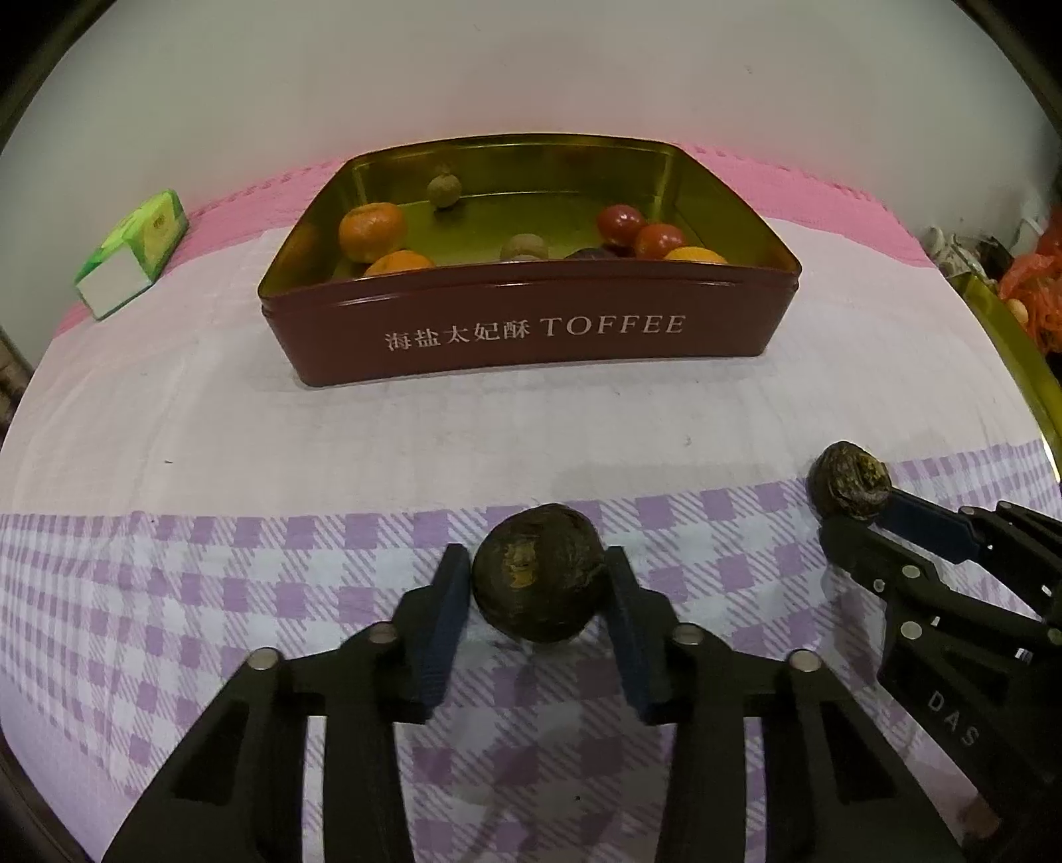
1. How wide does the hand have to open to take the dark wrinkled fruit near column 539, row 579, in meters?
0.036
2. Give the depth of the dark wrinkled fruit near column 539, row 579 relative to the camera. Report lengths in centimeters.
10.1
